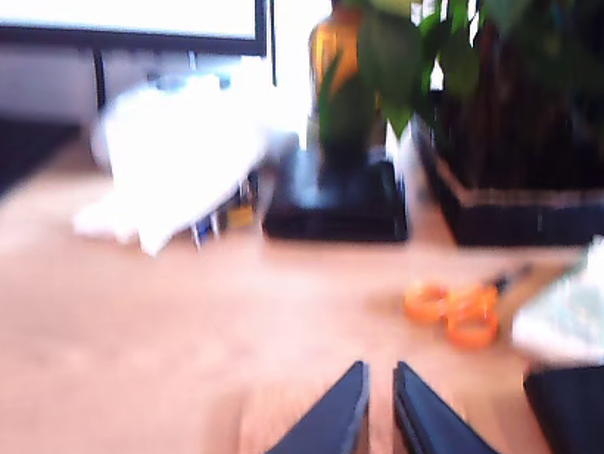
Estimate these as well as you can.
- Order the amber bottle at (345, 59) and the dark plant pot at (538, 199) by distance to the camera: which is closest?
- The dark plant pot
- Order the point at (313, 314) and the point at (500, 404) by distance to the camera: which is closest?
- The point at (500, 404)
- Order the point at (367, 248) and the point at (46, 167) by distance to the camera: which is closest?
- The point at (367, 248)
- Order the point at (520, 314) and the point at (204, 3) by distance to the camera: which is closest?
- The point at (520, 314)
- Tell me the distance from the camera to the leafy plant at (553, 16).
- 38.8 cm
